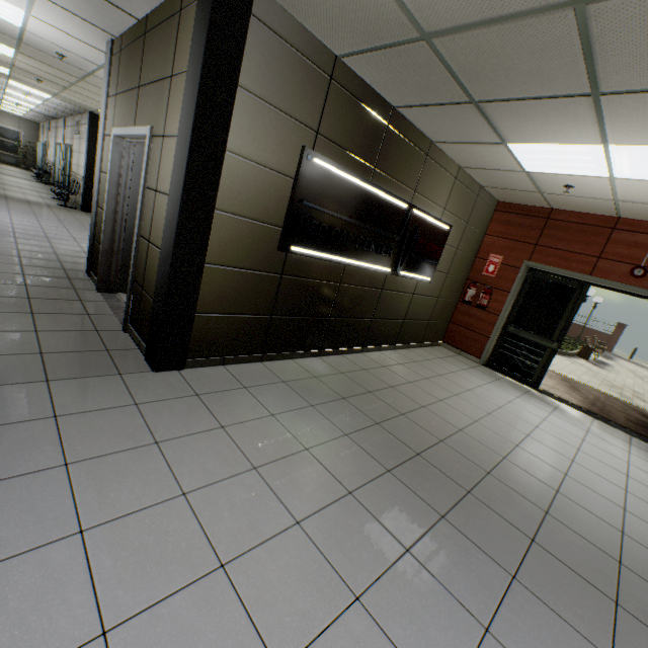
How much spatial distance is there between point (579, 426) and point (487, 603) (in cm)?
441

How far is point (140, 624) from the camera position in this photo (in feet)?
4.33

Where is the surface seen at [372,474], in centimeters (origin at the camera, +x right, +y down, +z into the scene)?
(39, 121, 260)

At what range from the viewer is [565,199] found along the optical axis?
17.5 feet

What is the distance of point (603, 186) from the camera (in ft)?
14.2

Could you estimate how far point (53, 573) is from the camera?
1.40m

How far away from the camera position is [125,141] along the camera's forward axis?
420cm

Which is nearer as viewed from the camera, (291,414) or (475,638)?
(475,638)

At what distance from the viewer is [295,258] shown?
12.3ft

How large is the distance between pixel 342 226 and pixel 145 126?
236 centimetres

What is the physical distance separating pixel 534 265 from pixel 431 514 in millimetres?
5671

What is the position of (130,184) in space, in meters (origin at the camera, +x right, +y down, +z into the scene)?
(-2.64, -1.89, 4.41)

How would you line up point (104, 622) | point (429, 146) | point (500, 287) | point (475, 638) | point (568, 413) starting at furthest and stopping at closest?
point (500, 287), point (568, 413), point (429, 146), point (475, 638), point (104, 622)

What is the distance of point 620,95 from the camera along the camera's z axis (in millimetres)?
2492

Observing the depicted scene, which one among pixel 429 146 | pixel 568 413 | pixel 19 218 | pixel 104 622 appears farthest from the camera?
pixel 19 218

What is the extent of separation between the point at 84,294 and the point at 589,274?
8060 millimetres

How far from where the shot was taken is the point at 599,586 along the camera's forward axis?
85.5 inches

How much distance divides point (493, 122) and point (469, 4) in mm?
1674

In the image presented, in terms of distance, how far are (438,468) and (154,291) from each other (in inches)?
125

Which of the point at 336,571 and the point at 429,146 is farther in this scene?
the point at 429,146

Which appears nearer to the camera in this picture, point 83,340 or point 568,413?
point 83,340

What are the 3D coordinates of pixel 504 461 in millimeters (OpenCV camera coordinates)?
(1888, 1433, 3385)

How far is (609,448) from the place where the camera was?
4539mm
